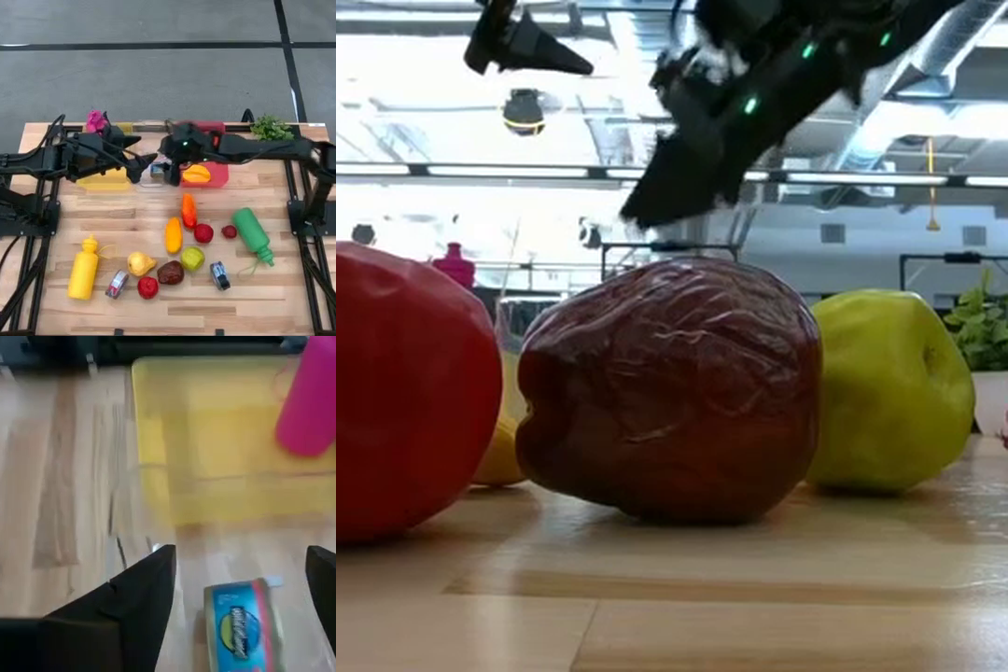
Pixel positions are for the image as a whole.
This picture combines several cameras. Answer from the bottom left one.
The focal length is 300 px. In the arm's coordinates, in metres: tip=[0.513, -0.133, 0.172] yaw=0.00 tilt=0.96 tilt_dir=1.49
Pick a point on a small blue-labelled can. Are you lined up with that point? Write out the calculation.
Small blue-labelled can: pixel (239, 635)
Where the gripper would land, going straight down: (212, 621)
Error right in the picture: about 0.016 m
Error up in the picture: about -0.008 m
Picture right, in the arm's axes = (cos(yaw), sin(yaw)) = (cos(0.00), sin(0.00)) = (1.000, 0.000)
Picture up, in the arm's axes = (-sin(yaw), cos(yaw)) = (0.000, 1.000)
Move = error right * picture right + error up * picture up = 0.016 * (1.000, 0.000) + (-0.008) * (0.000, 1.000) = (0.016, -0.008) m
New position = tip + move = (0.513, -0.133) + (0.016, -0.008) = (0.529, -0.141) m
Distance to move = sqrt(0.016^2 + (-0.008)^2) = 0.018 m
Lined up (within 0.02 m)? 0.018 < 0.02, so yes
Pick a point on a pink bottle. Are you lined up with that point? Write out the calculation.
Pink bottle: pixel (324, 392)
Where the gripper would land, going straight down: (212, 621)
Error right in the picture: about 0.106 m
Error up in the picture: about 0.212 m
Picture right, in the arm's axes = (cos(yaw), sin(yaw)) = (cos(0.00), sin(0.00)) = (1.000, 0.000)
Picture up, in the arm's axes = (-sin(yaw), cos(yaw)) = (0.000, 1.000)
Move = error right * picture right + error up * picture up = 0.106 * (1.000, 0.000) + 0.212 * (0.000, 1.000) = (0.106, 0.212) m
New position = tip + move = (0.513, -0.133) + (0.106, 0.212) = (0.619, 0.079) m
Distance to move = sqrt(0.106^2 + 0.212^2) = 0.237 m
Lined up (within 0.02 m)? 0.237 >= 0.02, so no
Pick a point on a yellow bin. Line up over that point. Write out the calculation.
Yellow bin: pixel (240, 496)
Where the gripper would land, going straight down: (212, 621)
Error right in the picture: about 0.028 m
Error up in the picture: about 0.117 m
Picture right, in the arm's axes = (cos(yaw), sin(yaw)) = (cos(0.00), sin(0.00)) = (1.000, 0.000)
Picture up, in the arm's axes = (-sin(yaw), cos(yaw)) = (0.000, 1.000)
Move = error right * picture right + error up * picture up = 0.028 * (1.000, 0.000) + 0.117 * (0.000, 1.000) = (0.028, 0.117) m
New position = tip + move = (0.513, -0.133) + (0.028, 0.117) = (0.541, -0.016) m
Distance to move = sqrt(0.028^2 + 0.117^2) = 0.120 m
Lined up already (within 0.02 m)? 0.120 >= 0.02, so no
